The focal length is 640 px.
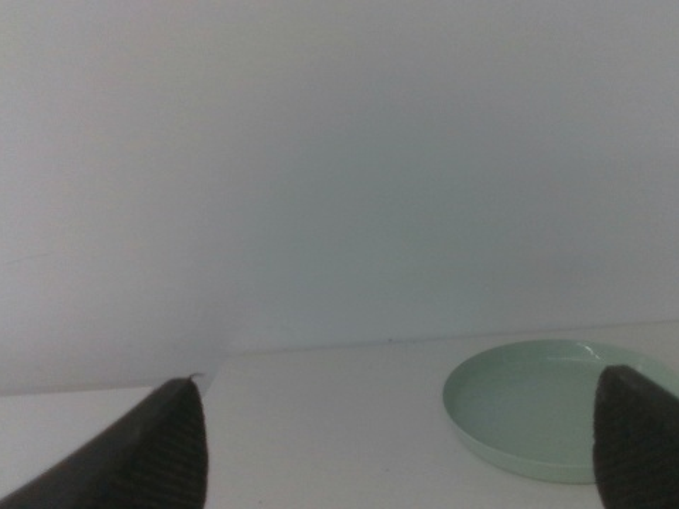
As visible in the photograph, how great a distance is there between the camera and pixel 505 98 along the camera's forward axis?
57.5 cm

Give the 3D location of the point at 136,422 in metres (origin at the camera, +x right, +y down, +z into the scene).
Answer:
(-0.031, 0.026, 0.100)

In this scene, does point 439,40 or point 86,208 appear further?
point 86,208

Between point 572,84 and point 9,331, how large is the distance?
605 mm

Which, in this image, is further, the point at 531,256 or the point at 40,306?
the point at 40,306

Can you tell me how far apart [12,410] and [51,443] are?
0.10 metres

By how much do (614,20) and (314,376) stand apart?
16.54 inches

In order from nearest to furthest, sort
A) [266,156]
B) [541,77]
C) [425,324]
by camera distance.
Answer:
[541,77]
[266,156]
[425,324]

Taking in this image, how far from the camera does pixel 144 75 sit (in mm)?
592

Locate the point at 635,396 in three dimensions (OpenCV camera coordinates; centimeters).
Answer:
(4.7, 2.3, 10.1)

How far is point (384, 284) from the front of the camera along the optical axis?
0.64 metres

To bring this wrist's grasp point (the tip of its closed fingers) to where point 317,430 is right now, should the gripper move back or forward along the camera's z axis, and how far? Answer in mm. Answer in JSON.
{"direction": "forward", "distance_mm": 400}

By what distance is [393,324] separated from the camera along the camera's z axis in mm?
653

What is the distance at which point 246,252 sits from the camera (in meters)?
0.64

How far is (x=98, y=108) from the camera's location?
60.4cm

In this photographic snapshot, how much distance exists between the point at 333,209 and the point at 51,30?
0.29 meters

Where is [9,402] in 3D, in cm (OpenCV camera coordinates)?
(-31.9, 14.3, 64.5)

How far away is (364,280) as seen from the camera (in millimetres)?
640

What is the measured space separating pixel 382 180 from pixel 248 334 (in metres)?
0.21

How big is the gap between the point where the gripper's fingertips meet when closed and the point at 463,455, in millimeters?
366

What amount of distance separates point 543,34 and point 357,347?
347 mm

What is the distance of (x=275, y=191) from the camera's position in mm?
617

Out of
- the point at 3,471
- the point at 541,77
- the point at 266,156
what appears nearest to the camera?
the point at 3,471

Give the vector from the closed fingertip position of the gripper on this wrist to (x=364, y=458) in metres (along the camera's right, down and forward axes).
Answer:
(0.007, 0.119, 0.353)

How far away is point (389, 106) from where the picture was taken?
1.918 feet

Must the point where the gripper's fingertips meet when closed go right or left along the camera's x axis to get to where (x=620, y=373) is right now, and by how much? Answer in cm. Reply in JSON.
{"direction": "right", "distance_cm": 3.7}

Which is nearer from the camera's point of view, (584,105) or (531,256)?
(584,105)
